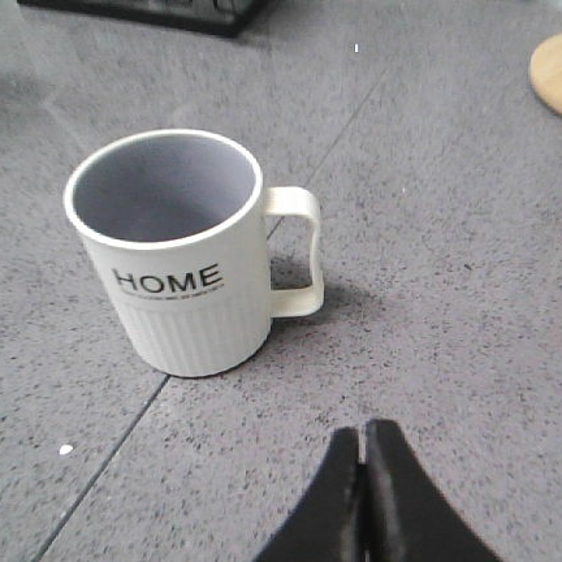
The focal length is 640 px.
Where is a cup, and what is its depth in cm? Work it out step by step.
Pixel: (167, 207)
Edge pixels: (153, 132), (261, 344)
Span in pixels = √((261 - 153)² + (344 - 132)²) = 238 px
True span ≈ 11.5 cm
Distance from the camera = focal length · true span / span in pixels = 640 · 11.5 / 238 = 30.9 cm
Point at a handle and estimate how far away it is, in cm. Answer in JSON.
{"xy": [285, 200], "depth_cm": 28.6}
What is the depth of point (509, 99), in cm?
50.5
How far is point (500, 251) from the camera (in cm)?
39.0
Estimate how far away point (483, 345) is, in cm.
34.2
